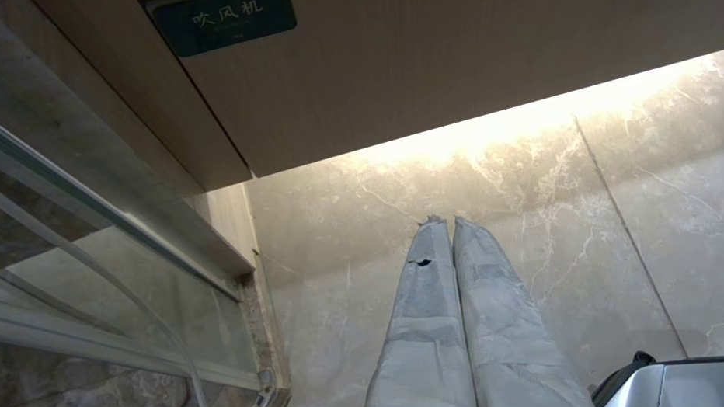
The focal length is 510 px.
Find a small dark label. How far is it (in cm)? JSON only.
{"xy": [203, 23], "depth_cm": 37.6}
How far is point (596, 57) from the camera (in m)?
0.584
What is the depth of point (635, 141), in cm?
85.2
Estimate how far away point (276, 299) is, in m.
0.787
